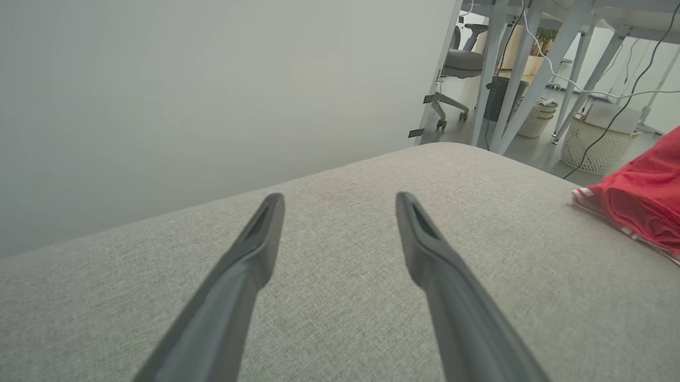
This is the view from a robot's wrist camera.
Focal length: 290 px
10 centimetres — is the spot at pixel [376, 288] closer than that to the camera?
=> no
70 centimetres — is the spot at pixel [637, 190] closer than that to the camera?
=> yes
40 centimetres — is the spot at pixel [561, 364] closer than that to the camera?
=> yes
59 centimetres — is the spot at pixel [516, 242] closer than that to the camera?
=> yes
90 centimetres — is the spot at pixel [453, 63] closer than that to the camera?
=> no
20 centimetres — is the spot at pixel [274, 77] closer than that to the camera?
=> no
